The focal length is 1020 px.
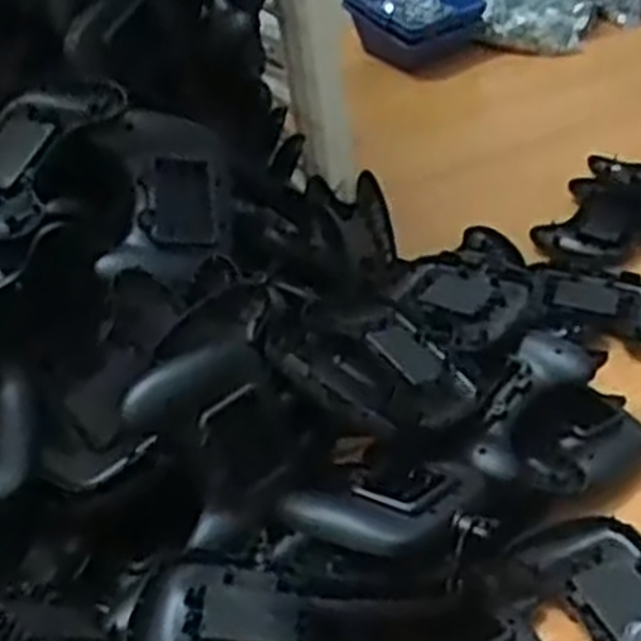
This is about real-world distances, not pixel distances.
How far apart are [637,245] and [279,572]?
0.47 meters

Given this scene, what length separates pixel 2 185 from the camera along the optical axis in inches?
23.96

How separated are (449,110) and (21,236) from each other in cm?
66.2

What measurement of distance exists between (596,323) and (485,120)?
0.40m

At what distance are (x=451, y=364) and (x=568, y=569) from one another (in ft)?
0.50

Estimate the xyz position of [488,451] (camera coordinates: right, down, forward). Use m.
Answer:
(0.110, 0.084, 0.653)

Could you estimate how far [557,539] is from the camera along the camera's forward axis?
2.082 ft

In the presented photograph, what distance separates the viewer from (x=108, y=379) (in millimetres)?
610

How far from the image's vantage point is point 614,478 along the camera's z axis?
2.174ft

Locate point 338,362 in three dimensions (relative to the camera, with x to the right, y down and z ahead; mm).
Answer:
(13, 27, 664)

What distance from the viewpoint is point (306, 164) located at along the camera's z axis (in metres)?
0.88

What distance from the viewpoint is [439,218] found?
3.053 feet

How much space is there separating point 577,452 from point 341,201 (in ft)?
0.95

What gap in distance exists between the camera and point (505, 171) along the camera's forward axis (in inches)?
40.30

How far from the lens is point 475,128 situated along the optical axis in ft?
3.68

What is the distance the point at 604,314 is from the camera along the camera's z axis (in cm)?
80.9

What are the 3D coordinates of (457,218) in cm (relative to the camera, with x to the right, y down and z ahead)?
(12.9, -9.5, 93.8)

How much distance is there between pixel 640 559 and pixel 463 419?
0.14m
